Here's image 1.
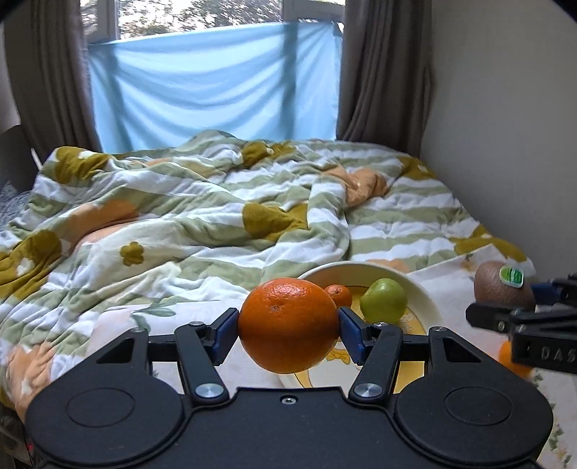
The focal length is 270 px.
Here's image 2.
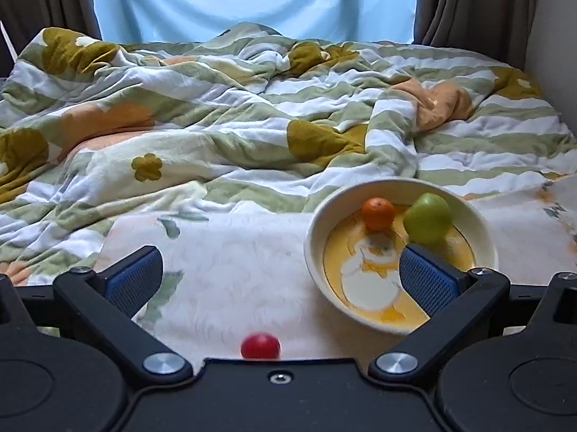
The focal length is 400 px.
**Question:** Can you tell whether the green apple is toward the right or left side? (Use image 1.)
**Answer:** right

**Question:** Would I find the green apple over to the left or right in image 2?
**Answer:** right

